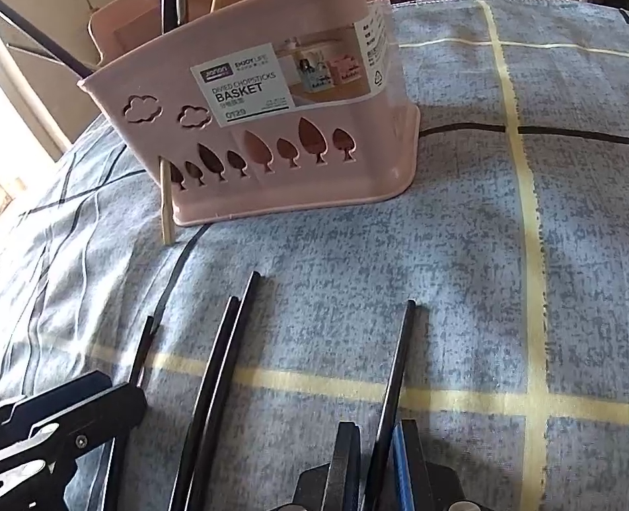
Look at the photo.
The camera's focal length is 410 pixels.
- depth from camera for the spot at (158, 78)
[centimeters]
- 16.5 cm.
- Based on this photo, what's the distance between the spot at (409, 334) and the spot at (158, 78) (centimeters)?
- 15.6 cm.
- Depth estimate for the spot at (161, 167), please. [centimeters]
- 21.2 cm.
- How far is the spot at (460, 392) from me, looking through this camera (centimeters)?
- 11.8 cm.
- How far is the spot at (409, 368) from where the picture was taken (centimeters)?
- 13.0 cm.
